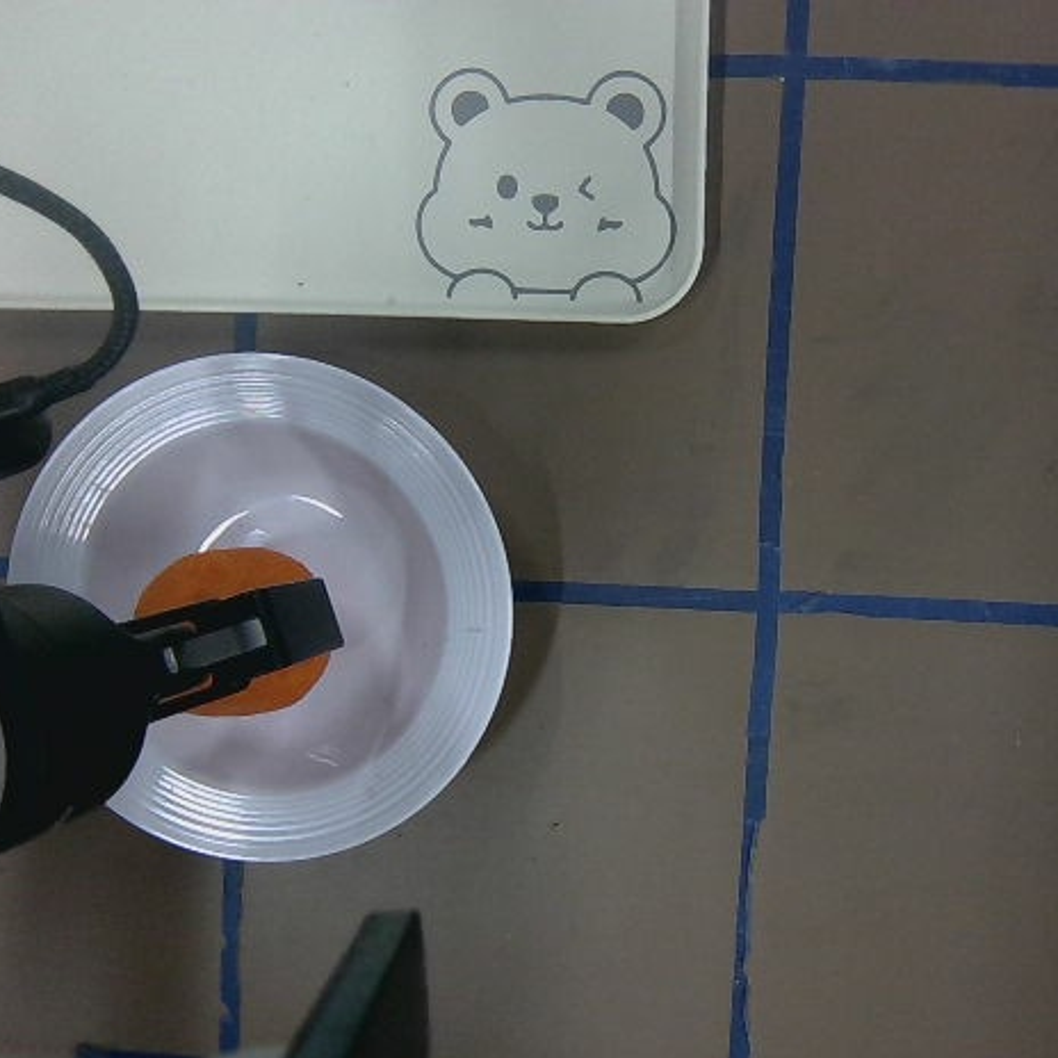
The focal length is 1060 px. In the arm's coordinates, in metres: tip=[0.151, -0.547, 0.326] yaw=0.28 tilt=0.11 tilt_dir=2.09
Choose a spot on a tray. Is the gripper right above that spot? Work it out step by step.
Tray: pixel (354, 158)
Spot straight below the gripper: (710, 670)
Gap right in the picture ≈ -0.155 m
Gap up in the picture ≈ 0.235 m
Picture right, in the arm's axes = (cos(yaw), sin(yaw)) = (cos(0.28), sin(0.28)) = (0.961, 0.276)
Picture up, in the arm's axes = (-sin(yaw), cos(yaw)) = (-0.276, 0.961)
Move = gap right · picture right + gap up · picture up = -0.155 · (0.961, 0.276) + 0.235 · (-0.276, 0.961) = (-0.214, 0.183) m
Goal = tip + move = (0.151, -0.547) + (-0.214, 0.183) = (-0.063, -0.364) m
Length of the move = √((-0.214)² + 0.183²) = 0.282 m
Lined up (within 0.02 m)? 0.282 ≥ 0.02, so no
